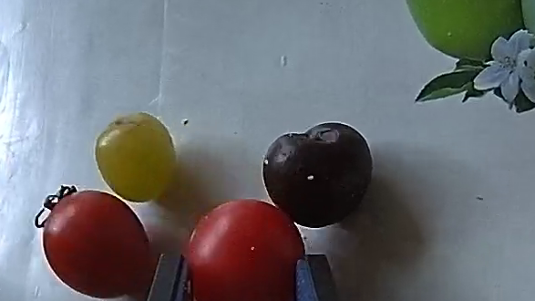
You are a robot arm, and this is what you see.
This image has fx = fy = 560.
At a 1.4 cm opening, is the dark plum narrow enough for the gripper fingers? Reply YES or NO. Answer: NO
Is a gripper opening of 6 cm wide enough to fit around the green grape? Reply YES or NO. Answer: YES
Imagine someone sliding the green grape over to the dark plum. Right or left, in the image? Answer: right
